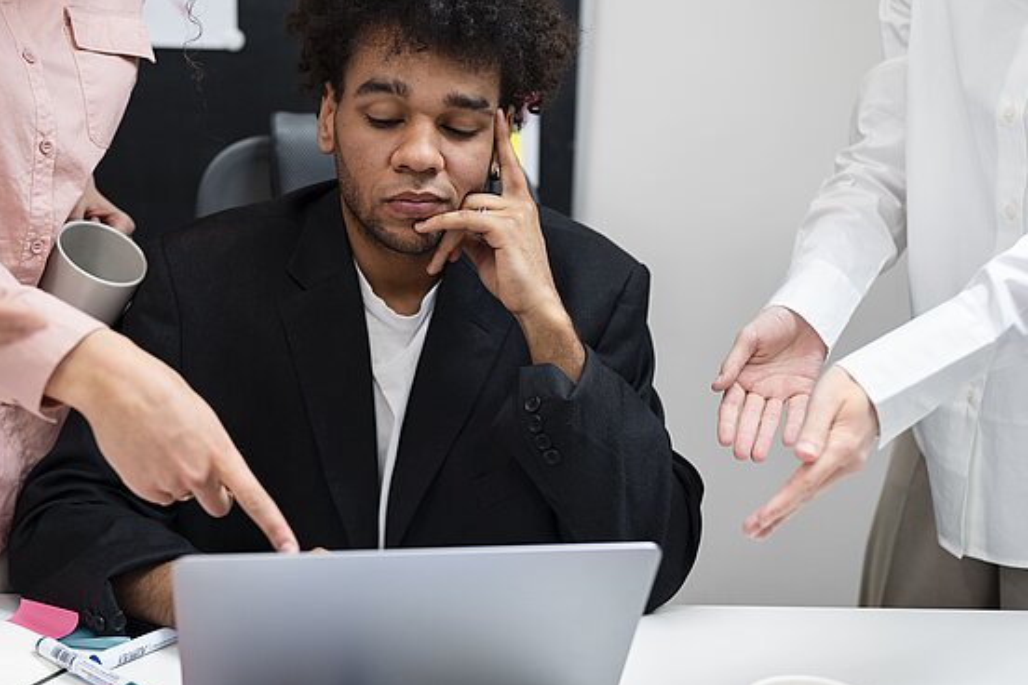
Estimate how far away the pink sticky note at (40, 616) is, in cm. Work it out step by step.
Endpoints: (14, 611), (76, 628)
Real size ≈ 6.7 cm
Size in the image = √((76 − 14)² + (628 − 611)²) = 64 px
Focal length ≈ 1330 px
Distance = focal length × real size / size in the image = 1330 × 6.7 / 64 = 139.2 cm
